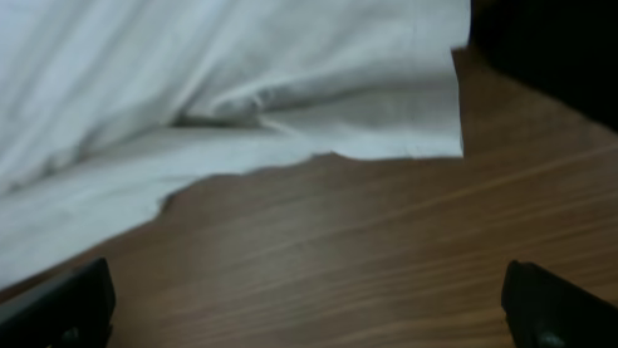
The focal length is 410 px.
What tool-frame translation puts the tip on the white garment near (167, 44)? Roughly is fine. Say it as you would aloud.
left nine centimetres, up two centimetres, forward seventeen centimetres
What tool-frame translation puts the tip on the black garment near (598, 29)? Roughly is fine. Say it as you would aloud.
right fourteen centimetres, up three centimetres, forward thirteen centimetres
